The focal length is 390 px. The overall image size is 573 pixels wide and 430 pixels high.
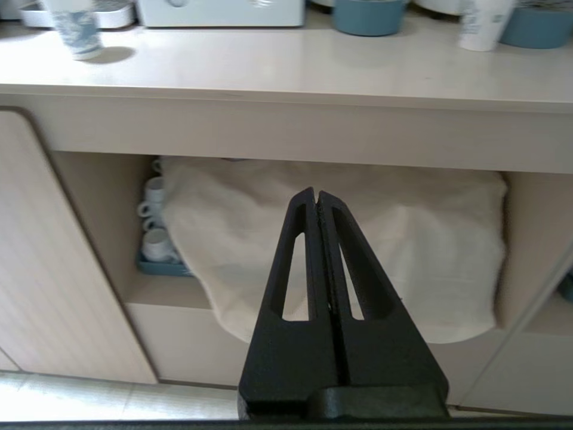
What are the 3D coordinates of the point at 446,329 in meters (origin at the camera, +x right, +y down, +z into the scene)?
(0.326, 0.232, 0.789)

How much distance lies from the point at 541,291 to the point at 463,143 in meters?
0.371

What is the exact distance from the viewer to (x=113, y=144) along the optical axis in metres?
0.559

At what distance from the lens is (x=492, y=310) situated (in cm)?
80.1

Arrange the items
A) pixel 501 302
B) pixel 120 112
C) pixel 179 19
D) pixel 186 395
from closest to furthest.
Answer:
pixel 120 112
pixel 179 19
pixel 501 302
pixel 186 395

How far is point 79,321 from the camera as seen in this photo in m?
0.874

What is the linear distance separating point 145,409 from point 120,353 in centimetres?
20.9

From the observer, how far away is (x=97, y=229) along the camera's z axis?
715mm

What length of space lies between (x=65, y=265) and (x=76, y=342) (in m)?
0.314

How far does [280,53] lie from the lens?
0.581 meters

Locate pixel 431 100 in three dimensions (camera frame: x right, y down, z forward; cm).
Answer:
(17.5, -13.9, 47.0)

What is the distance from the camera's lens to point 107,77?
0.517m

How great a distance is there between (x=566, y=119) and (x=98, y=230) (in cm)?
74.9

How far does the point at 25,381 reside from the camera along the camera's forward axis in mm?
1105

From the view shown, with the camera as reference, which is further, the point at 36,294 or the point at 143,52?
the point at 36,294

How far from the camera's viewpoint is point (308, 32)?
2.151 feet

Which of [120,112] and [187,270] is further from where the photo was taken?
[187,270]
